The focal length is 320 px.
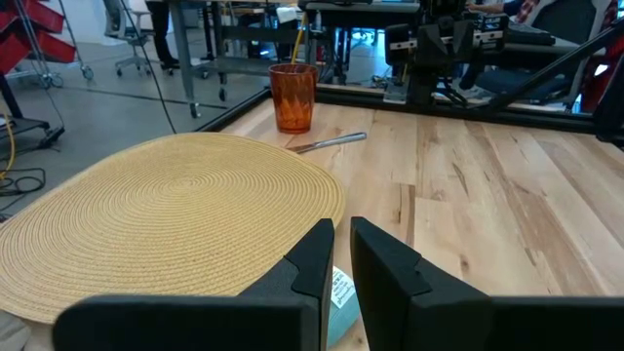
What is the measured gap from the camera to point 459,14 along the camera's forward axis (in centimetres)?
50.1

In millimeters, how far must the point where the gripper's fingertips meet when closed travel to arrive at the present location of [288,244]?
229

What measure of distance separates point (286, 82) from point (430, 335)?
546mm

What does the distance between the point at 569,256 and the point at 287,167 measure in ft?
1.148

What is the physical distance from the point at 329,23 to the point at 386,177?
787 millimetres

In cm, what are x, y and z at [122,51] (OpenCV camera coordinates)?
(-302.0, -200.3, 491.5)

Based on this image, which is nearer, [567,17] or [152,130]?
[567,17]

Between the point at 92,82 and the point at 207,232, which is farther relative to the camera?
the point at 92,82

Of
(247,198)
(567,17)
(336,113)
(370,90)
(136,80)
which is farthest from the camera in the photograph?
(136,80)

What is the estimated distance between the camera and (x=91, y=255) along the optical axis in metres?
0.311

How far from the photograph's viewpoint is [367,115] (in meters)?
0.667

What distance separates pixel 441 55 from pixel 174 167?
0.440 m

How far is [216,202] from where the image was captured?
390 millimetres

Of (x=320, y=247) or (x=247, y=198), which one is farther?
(x=247, y=198)

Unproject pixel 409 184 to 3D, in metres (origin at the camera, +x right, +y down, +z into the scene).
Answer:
(0.131, 0.008, 0.433)

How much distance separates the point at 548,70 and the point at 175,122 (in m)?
2.850

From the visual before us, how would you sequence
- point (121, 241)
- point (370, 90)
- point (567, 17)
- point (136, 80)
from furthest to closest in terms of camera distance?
point (136, 80) > point (567, 17) > point (370, 90) > point (121, 241)

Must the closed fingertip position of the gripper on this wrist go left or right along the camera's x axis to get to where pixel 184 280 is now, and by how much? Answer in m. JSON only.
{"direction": "left", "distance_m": 0.129}

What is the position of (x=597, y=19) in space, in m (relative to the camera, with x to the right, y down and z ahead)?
(1.867, -1.048, 2.071)

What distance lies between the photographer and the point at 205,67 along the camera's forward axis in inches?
119.71

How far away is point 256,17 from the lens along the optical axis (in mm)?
3277

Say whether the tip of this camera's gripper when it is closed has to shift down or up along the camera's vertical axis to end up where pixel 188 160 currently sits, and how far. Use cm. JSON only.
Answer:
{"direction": "up", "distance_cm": 4.7}

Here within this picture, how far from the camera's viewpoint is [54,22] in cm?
324.7

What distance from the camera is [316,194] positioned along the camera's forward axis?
1.339ft

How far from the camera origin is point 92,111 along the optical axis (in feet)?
10.065

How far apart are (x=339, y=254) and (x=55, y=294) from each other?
0.840 feet

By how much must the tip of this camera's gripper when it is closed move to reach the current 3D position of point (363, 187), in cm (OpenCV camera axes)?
(5.5, -0.7, 31.5)
